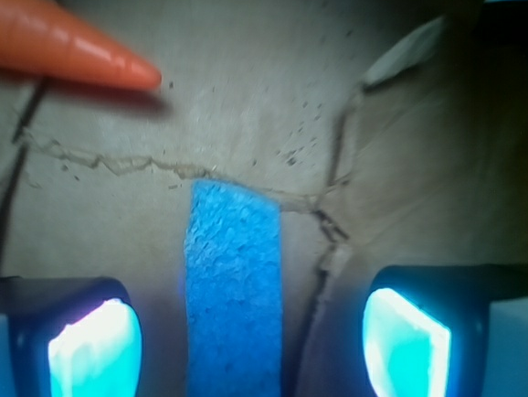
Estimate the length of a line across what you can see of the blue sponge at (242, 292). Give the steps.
Physical span: about 2.9 cm
Opposite edges: (186, 294), (280, 292)
Span in the image = sqrt((280 - 186)^2 + (294 - 292)^2) = 94 px
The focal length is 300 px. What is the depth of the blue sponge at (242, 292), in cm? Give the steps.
Distance from the camera = focal length * physical span / span in the image = 300 * 2.9 / 94 = 9.3 cm
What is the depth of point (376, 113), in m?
0.094
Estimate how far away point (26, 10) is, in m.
0.077
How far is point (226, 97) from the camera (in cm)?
10.1
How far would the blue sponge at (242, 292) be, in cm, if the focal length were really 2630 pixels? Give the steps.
Distance from the camera = focal length * physical span / span in the image = 2630 * 2.9 / 94 = 81.1 cm
